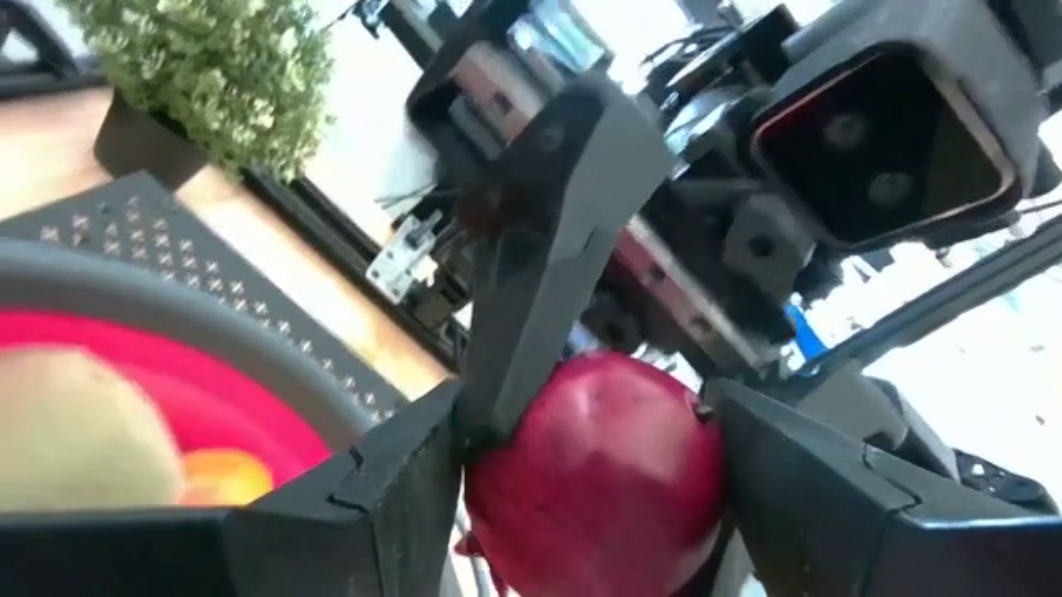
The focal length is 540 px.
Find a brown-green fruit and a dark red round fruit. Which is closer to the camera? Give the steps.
Brown-green fruit: pixel (75, 438), depth ≈ 10.9 cm
Dark red round fruit: pixel (598, 473), depth ≈ 8.6 cm
Compare the depths: 8.6 < 10.9
Closer to the camera: dark red round fruit
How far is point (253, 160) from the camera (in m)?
0.417
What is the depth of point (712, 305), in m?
0.151
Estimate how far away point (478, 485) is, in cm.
9.3
